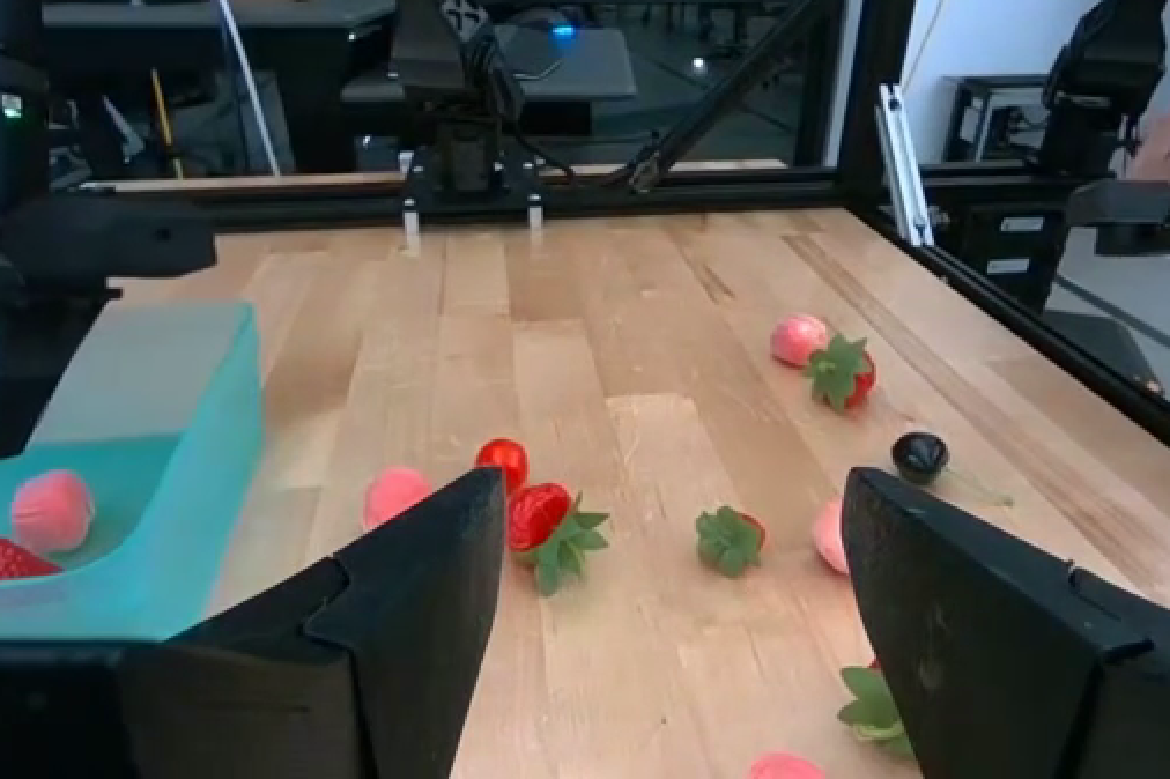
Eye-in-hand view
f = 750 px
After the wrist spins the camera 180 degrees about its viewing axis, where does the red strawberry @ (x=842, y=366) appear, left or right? Left.
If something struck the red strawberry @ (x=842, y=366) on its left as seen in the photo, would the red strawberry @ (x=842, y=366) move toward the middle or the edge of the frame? The edge.
